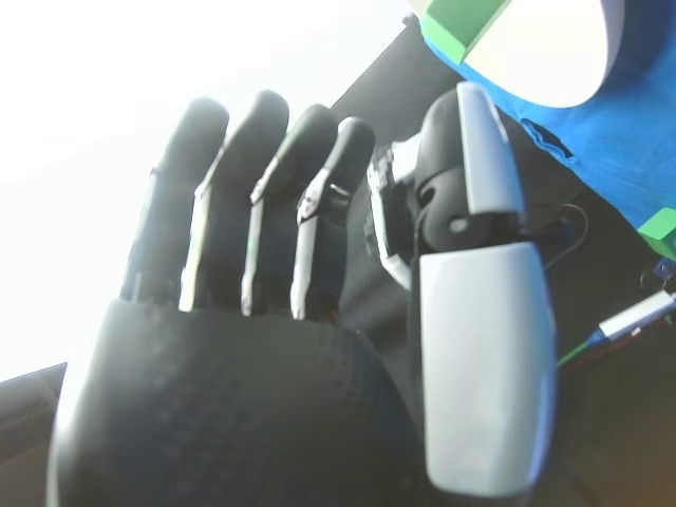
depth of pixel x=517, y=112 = 38 centimetres
